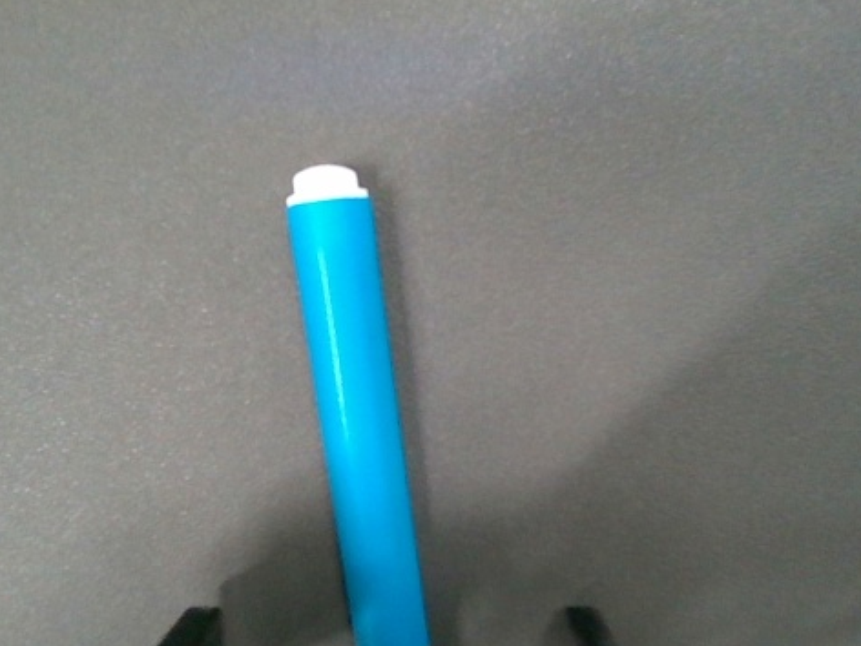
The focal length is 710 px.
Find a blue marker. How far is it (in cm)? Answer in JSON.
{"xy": [332, 221], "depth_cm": 12.4}
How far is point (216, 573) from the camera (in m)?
0.152
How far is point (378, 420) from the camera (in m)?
0.134
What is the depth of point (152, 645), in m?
0.156
